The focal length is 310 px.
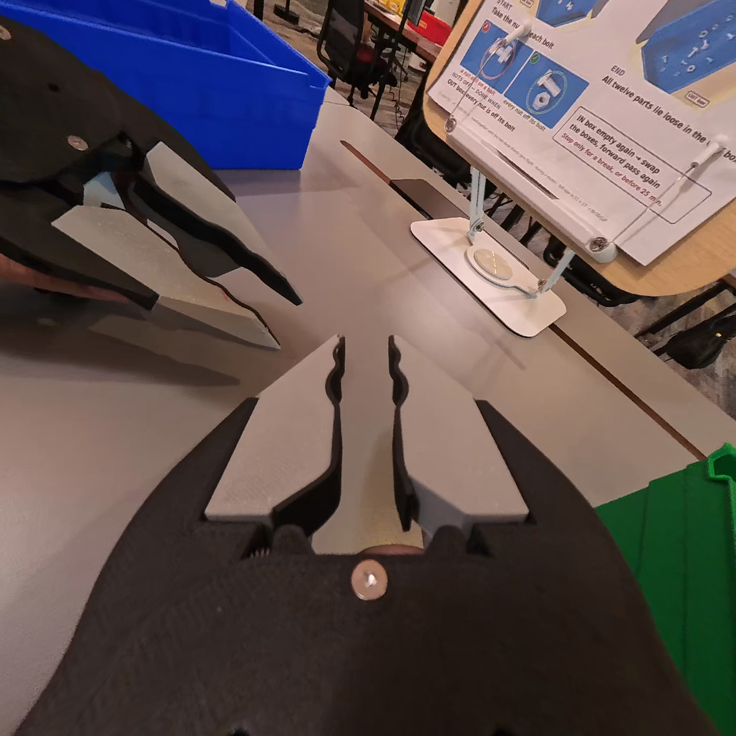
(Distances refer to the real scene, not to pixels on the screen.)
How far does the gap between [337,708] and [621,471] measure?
1.194 ft

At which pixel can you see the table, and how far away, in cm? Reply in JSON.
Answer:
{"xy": [358, 258], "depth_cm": 34.5}

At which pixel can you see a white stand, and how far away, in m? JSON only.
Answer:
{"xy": [490, 271], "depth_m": 0.422}

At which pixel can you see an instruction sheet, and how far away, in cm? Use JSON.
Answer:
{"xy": [597, 99], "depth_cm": 25.8}

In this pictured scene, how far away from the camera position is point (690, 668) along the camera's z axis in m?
0.120

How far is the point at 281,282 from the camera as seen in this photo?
7.38 inches

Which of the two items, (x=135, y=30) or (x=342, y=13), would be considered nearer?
(x=135, y=30)

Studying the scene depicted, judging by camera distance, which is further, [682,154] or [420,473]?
[682,154]

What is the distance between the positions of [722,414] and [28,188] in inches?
28.84

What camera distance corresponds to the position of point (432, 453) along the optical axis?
0.077 m

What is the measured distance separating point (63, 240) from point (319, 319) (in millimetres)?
171

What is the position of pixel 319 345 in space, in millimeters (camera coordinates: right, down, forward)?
(-40, -18, 254)

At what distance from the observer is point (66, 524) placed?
14.1 cm

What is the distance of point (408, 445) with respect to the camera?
0.258 ft

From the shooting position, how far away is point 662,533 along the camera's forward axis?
178mm

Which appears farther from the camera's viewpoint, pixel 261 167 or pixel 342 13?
pixel 342 13

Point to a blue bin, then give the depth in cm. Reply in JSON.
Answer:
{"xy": [199, 91], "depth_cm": 27.4}

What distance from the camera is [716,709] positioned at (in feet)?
0.347

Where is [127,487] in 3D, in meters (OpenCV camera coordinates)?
(-0.122, 0.060, 0.156)

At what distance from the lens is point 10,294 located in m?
0.190

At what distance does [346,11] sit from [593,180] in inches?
114.65
